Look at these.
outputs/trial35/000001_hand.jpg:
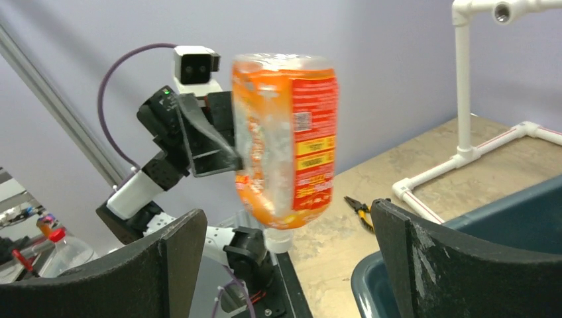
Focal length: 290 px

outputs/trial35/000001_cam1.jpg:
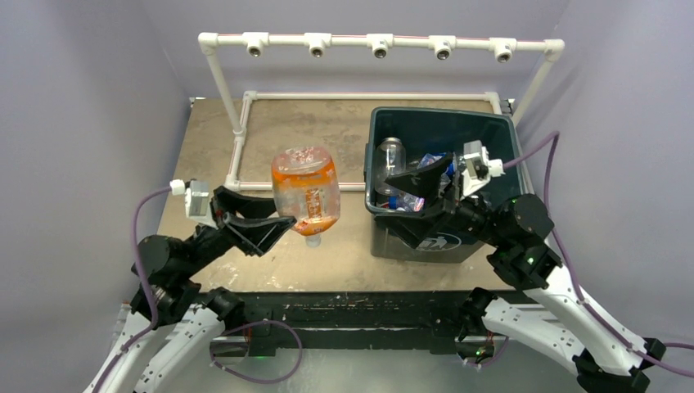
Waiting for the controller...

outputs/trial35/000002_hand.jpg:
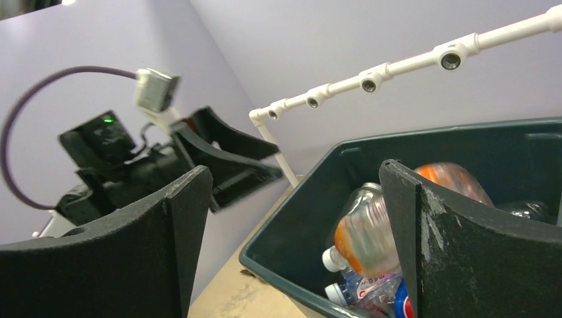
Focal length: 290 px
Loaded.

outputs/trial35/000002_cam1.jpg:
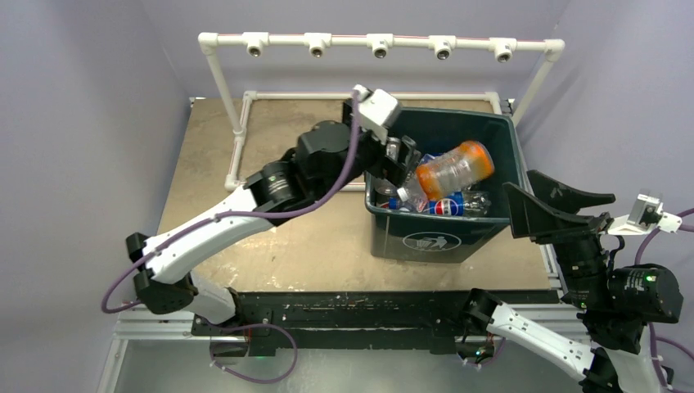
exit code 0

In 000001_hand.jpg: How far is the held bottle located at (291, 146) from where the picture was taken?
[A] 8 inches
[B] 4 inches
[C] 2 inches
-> A
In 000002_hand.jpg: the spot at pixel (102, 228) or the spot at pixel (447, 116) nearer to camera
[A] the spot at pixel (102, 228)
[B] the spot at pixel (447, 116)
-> A
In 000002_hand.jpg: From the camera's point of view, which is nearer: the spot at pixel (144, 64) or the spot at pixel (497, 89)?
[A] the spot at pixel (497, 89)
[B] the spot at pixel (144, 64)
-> A
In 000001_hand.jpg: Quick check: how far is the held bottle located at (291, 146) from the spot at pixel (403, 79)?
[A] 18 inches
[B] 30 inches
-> B
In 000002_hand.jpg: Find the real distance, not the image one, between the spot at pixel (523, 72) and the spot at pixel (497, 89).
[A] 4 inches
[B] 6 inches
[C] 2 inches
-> C
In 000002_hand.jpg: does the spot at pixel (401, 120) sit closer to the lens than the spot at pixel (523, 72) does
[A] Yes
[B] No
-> B
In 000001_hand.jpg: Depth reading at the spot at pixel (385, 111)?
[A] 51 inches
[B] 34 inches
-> B
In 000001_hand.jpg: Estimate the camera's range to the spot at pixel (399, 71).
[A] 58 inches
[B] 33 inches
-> B
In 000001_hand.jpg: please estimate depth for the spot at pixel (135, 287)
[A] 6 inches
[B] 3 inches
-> B
